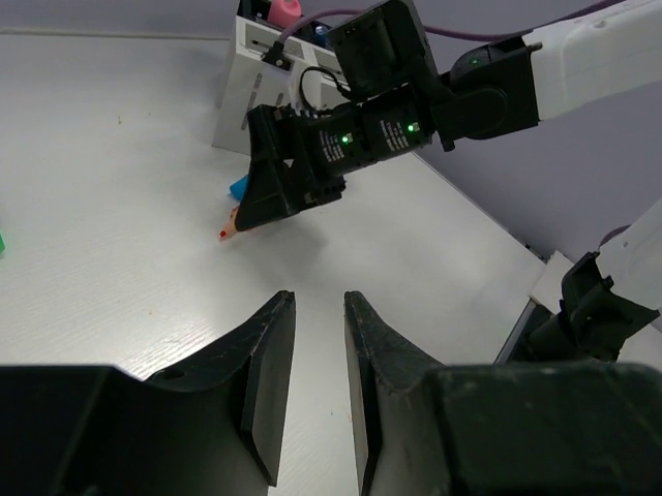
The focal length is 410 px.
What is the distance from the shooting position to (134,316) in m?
0.329

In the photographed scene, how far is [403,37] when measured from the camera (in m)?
0.287

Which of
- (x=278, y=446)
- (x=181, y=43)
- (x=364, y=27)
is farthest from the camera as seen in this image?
(x=181, y=43)

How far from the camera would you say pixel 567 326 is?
1.482 feet

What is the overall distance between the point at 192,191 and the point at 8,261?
7.26 inches

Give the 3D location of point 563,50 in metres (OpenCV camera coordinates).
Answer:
(0.153, -0.136, 0.266)

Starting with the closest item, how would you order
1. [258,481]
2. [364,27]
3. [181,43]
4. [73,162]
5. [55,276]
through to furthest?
[258,481] < [364,27] < [55,276] < [73,162] < [181,43]

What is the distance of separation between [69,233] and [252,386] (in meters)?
0.353

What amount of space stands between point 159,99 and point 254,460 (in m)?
0.567

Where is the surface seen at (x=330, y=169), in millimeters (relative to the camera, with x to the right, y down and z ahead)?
(-3, -77, 372)

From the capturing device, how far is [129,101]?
0.510 meters

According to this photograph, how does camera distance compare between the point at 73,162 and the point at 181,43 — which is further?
the point at 181,43

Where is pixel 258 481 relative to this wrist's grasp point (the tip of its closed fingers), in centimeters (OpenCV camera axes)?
(-1.0, 3.3, -6.3)

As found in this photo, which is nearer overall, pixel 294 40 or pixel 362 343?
pixel 362 343

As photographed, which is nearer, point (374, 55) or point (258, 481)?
point (258, 481)

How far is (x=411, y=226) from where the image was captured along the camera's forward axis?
59.1 cm

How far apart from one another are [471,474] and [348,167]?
13.92 inches

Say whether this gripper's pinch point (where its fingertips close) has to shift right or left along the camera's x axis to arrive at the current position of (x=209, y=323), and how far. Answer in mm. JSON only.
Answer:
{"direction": "left", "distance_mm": 103}

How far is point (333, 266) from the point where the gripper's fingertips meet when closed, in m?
0.319

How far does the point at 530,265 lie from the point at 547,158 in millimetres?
182

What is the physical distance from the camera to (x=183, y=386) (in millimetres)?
62

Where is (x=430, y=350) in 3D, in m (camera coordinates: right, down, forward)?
(0.106, 0.106, 0.443)

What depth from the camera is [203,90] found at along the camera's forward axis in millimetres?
600

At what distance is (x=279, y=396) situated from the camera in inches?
4.50

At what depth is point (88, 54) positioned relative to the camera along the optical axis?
54.1 centimetres

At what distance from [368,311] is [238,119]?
1.441 feet

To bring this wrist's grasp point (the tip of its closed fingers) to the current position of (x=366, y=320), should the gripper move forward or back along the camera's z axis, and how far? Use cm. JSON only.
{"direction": "back", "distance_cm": 4.1}
